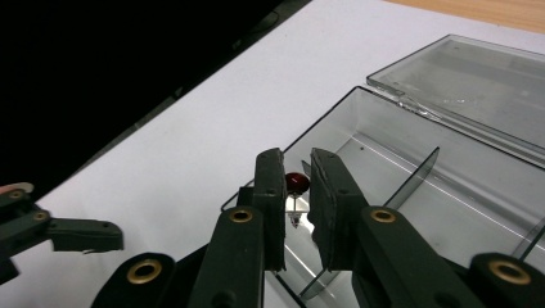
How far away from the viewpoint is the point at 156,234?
0.222 metres

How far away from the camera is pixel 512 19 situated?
267 millimetres

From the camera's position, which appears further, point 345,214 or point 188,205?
point 188,205

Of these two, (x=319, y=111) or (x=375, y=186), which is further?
(x=319, y=111)

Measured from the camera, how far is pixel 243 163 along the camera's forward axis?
9.37 inches

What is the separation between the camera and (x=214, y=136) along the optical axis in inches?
10.57

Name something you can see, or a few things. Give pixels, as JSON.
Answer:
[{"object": "clear box", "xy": [449, 167]}]

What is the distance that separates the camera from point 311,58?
294 millimetres

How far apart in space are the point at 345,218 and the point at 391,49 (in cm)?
24.4

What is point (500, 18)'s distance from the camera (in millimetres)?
273

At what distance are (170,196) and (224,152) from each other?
6.0cm

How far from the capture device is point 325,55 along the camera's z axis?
290 millimetres

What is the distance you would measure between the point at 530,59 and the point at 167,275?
0.287 meters

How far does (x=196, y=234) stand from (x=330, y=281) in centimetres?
10.5

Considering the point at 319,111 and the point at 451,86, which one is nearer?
the point at 451,86

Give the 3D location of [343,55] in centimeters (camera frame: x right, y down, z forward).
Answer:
(7.3, -9.9, 28.2)

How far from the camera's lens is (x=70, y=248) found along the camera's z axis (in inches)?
6.90

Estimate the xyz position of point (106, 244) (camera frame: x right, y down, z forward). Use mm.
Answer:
(-107, 58, 178)
